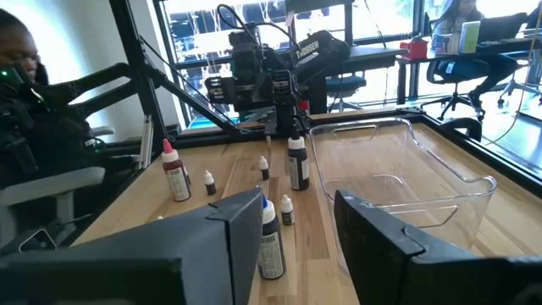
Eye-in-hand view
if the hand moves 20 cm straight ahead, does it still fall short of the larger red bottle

Yes

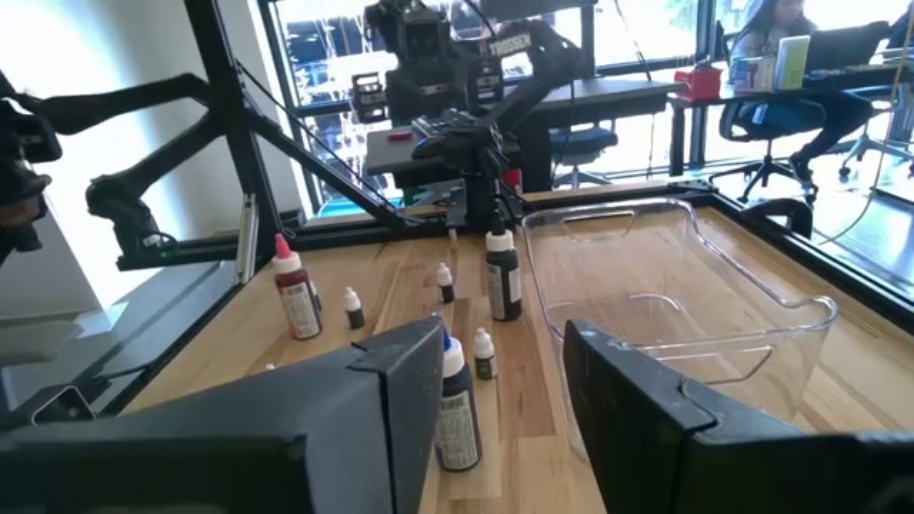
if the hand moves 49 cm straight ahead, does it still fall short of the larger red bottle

No

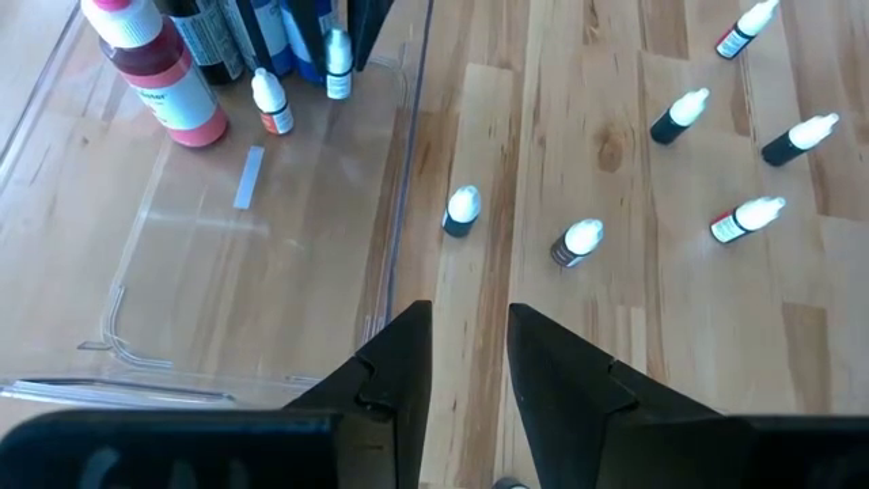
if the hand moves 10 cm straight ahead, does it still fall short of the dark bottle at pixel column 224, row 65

Yes

